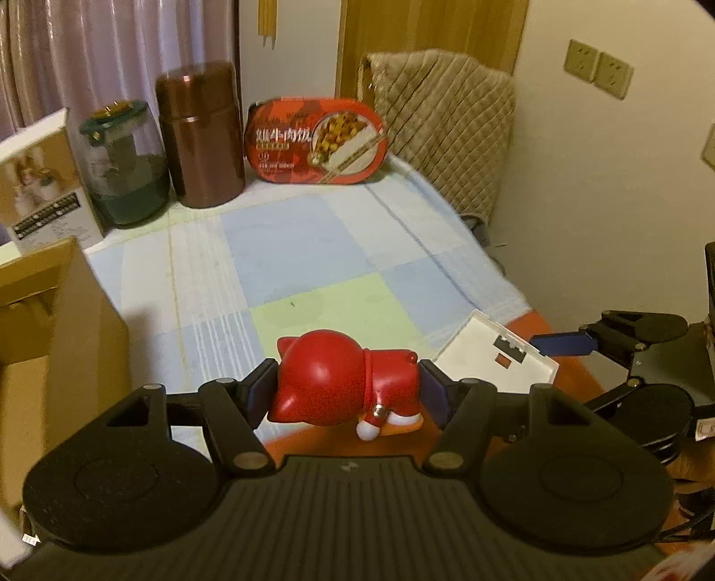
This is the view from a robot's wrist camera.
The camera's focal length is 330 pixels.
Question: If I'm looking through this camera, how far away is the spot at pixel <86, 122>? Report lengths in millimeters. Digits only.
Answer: 296

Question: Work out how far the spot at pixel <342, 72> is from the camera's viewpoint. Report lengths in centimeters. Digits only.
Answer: 49.8

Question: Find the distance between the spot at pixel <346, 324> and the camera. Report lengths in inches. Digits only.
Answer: 12.8

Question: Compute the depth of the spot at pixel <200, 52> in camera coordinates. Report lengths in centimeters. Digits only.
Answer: 95.3

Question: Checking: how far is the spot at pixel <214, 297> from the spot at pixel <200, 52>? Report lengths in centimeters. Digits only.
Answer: 116.9

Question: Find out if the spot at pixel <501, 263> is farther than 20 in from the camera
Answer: Yep.

